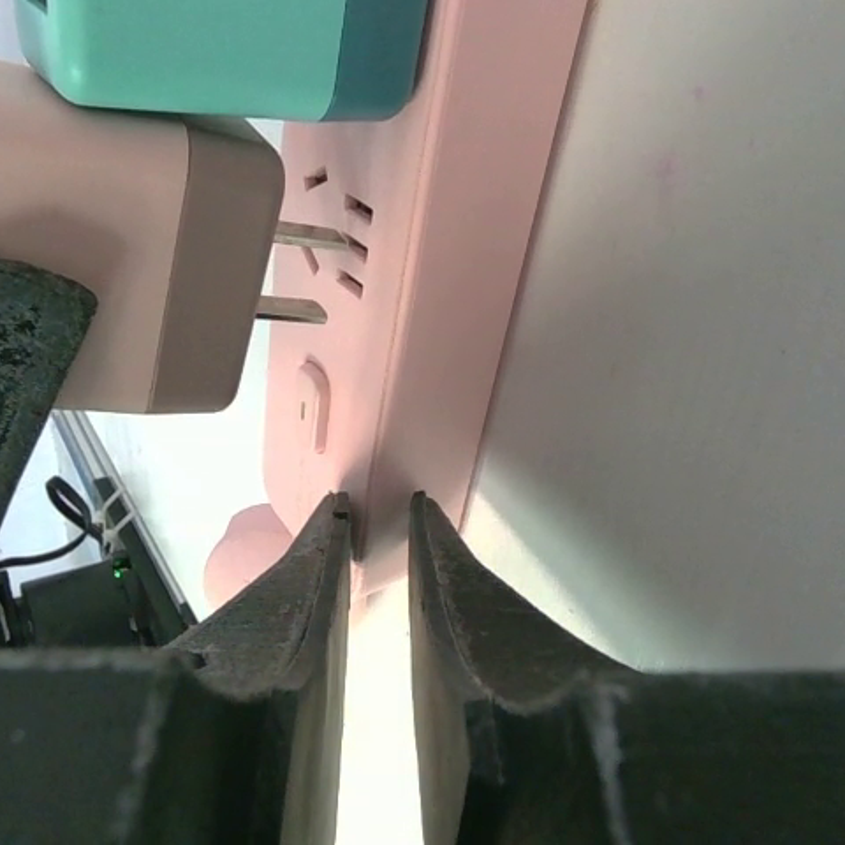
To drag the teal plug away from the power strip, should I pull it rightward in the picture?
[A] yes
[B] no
B
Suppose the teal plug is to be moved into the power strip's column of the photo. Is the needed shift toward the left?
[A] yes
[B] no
B
